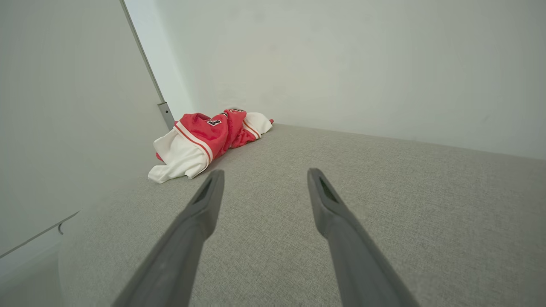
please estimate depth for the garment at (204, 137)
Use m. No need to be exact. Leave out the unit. 0.40
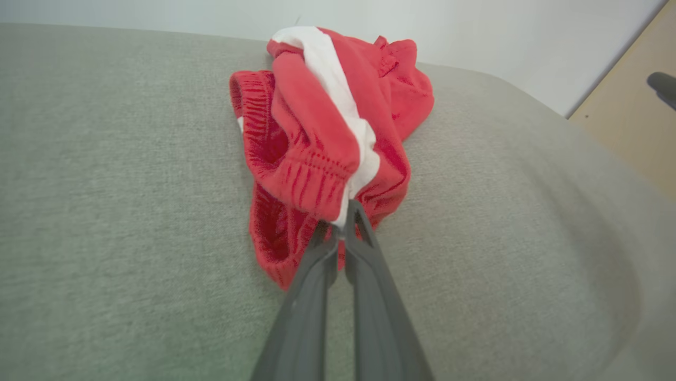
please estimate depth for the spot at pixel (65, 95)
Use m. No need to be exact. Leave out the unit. 0.17
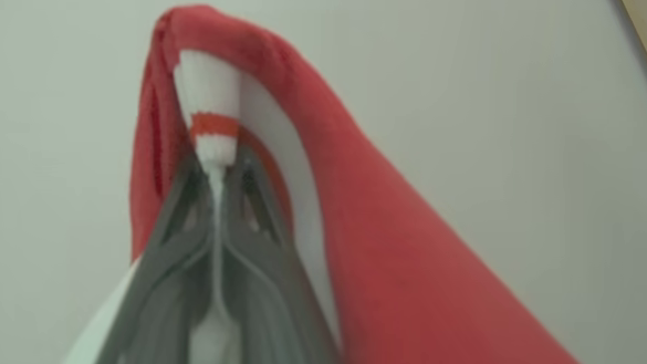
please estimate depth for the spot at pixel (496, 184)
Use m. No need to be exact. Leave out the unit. 0.56
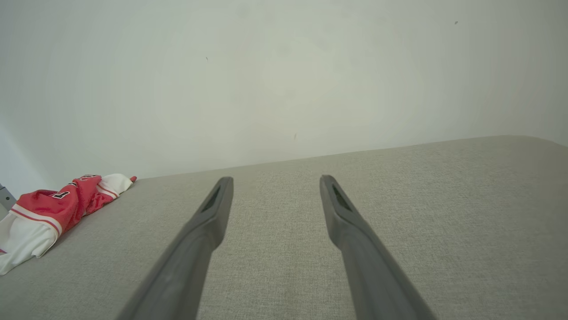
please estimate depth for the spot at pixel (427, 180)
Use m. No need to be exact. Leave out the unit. 0.30
